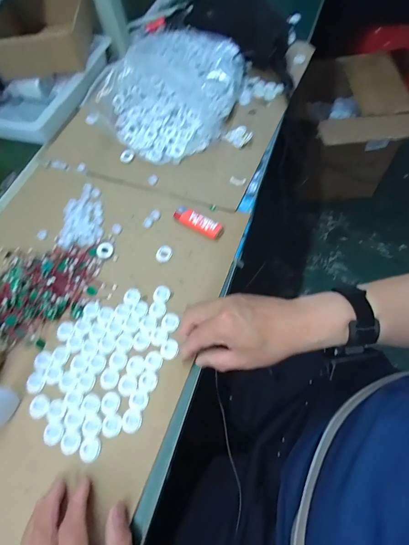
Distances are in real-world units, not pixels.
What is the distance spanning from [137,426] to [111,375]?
0.069 meters

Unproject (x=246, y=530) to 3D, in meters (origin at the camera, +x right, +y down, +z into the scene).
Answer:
(0.055, 0.339, 0.413)

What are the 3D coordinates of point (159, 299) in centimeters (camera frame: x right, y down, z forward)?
(-6.4, 3.7, 44.0)

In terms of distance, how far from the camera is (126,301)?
44.1 cm

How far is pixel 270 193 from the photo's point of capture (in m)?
1.170

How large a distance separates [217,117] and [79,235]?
333 millimetres

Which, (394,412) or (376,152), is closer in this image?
(394,412)

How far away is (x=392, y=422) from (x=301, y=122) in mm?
1040

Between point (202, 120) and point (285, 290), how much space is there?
30.44 inches

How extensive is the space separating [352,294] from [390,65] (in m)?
1.113

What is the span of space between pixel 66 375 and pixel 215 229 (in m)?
0.286

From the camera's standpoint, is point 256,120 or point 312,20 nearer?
point 256,120

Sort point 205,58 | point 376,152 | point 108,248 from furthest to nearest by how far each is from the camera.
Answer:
1. point 376,152
2. point 205,58
3. point 108,248

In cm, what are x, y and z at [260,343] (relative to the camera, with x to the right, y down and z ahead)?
(5.9, 7.5, 33.2)

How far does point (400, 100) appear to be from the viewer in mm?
1055

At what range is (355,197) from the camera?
4.334ft

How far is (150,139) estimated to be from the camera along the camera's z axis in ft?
1.899

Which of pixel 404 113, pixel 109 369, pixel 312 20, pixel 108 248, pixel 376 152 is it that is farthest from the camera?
pixel 376 152

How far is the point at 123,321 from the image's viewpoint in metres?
0.429

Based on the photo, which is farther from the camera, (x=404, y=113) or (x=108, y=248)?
(x=404, y=113)

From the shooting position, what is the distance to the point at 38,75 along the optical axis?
2.178 ft

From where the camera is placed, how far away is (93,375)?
398mm

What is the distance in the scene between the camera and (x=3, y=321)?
16.88 inches
